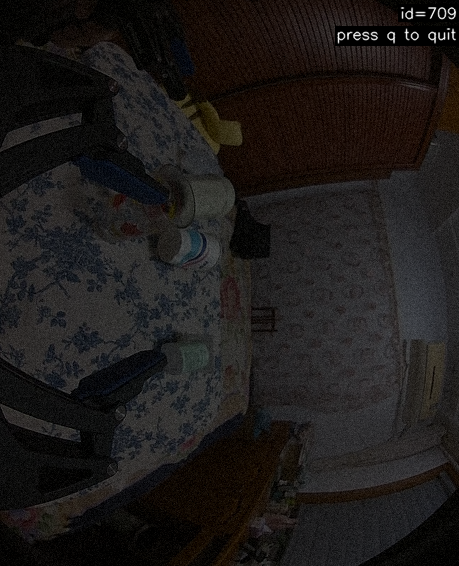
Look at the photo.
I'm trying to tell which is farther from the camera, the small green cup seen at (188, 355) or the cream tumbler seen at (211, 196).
It's the cream tumbler.
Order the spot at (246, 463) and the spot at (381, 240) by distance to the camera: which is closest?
Pretty sure it's the spot at (246, 463).
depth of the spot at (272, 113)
31.4 inches.
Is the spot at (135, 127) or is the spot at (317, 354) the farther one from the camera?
Looks like the spot at (317, 354).
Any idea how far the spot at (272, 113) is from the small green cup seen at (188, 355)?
roughly 41.8 inches
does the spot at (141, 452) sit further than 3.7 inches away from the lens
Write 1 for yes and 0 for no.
1
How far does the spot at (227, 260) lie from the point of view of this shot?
Roughly 49.8 inches from the viewpoint.
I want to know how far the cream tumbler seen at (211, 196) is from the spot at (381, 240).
I'd say 85.9 inches.
